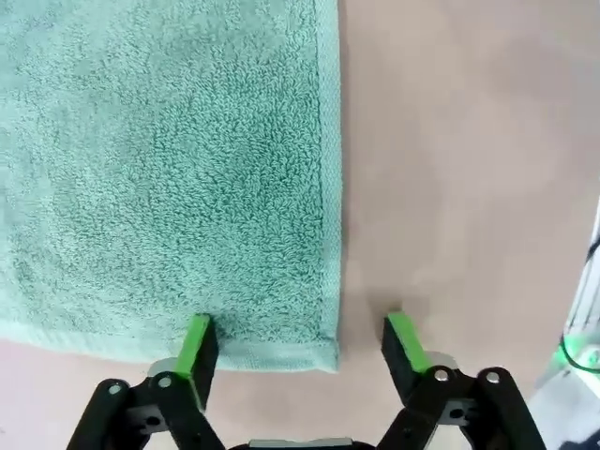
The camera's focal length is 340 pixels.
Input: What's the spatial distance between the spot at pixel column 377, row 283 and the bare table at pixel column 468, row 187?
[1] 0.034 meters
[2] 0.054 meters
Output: [2]
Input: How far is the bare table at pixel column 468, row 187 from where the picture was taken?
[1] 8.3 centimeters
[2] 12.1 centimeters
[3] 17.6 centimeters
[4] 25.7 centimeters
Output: [2]
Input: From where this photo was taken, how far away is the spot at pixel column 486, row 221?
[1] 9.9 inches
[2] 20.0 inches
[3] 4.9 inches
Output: [3]
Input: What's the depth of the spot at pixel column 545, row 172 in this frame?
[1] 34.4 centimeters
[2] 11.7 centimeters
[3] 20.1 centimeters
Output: [2]
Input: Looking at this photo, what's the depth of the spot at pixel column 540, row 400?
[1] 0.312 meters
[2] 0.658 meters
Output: [1]
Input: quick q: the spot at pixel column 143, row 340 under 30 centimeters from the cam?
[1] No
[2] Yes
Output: [2]
